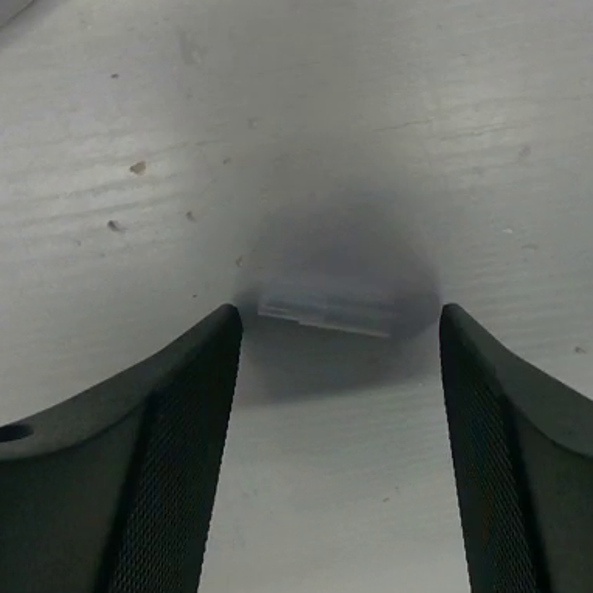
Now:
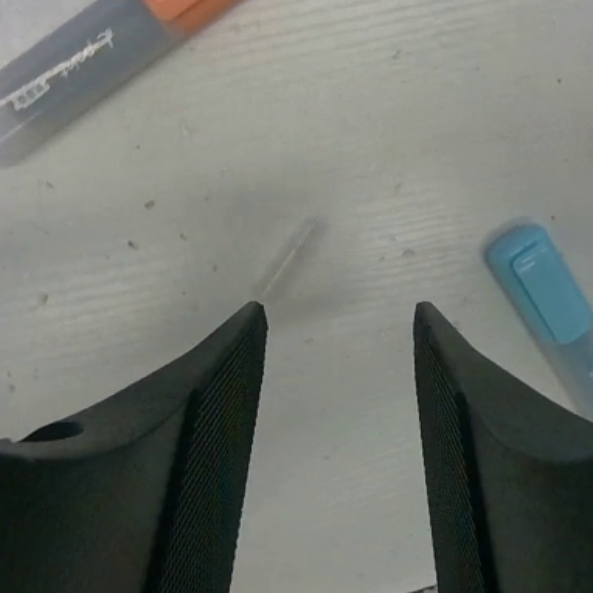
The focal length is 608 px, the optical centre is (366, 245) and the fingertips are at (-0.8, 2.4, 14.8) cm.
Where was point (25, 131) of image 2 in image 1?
out of view
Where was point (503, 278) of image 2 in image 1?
out of view
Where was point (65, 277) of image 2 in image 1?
[18, 269]
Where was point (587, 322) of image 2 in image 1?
out of view
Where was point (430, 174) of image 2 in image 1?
[580, 130]
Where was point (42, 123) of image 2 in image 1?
out of view
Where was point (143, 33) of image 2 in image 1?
out of view
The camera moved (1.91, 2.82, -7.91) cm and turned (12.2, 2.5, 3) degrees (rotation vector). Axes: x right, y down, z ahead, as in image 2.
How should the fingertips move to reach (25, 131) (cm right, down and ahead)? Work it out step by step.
In image 1: out of view, so can't triangulate
Estimated depth ≈ 19.3 cm
Right of the camera ≈ -11.0 cm
Down from the camera ≈ -3.7 cm
Offset = (right, down, depth) − fingertips = (-11.0, -3.7, 19.3) − (-0.8, 2.4, 14.8) = (-10.2, -6.1, 4.5) cm
Is that point where the fingertips would close? no
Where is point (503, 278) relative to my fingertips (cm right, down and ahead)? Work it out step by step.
In image 1: out of view, so can't triangulate
Estimated depth ≈ 22.7 cm
Right of the camera = (x − centre x) × depth ÷ focal length = (503 − 366) × 22.7 ÷ 608 = 5.1 cm
Down from the camera = (y − centre y) × depth ÷ focal length = (278 − 245) × 22.7 ÷ 608 = 1.2 cm
Offset = (right, down, depth) − fingertips = (5.1, 1.2, 22.7) − (-0.8, 2.4, 14.8) = (5.9, -1.2, 7.9) cm
Is that point where the fingertips would close? no
